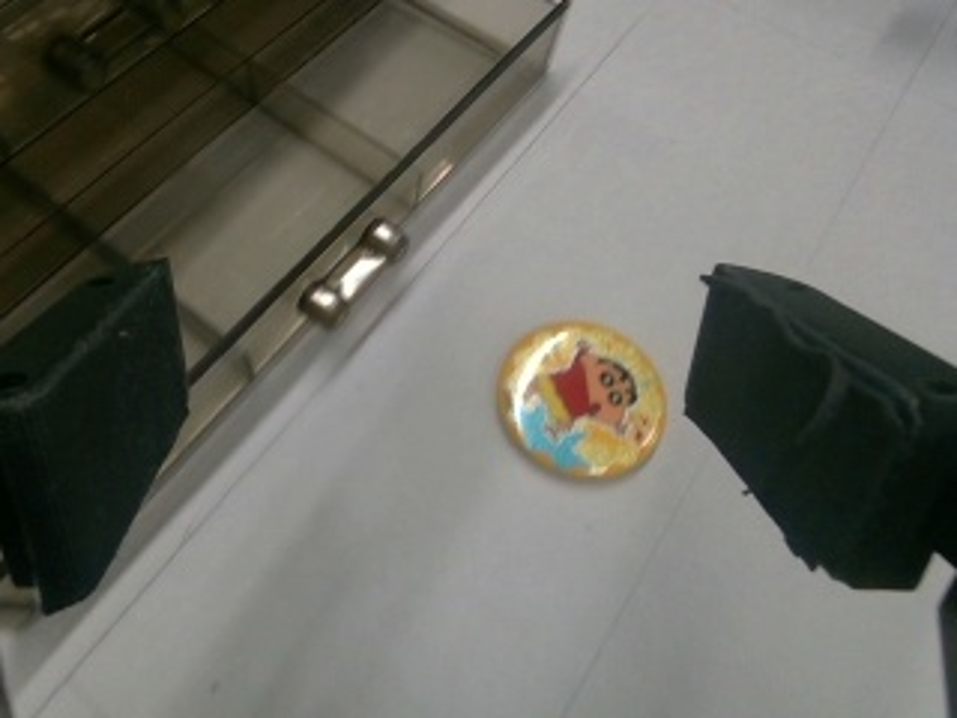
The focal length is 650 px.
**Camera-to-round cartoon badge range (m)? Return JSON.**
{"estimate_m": 0.167}

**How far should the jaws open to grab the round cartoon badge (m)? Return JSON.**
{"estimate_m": 0.042}

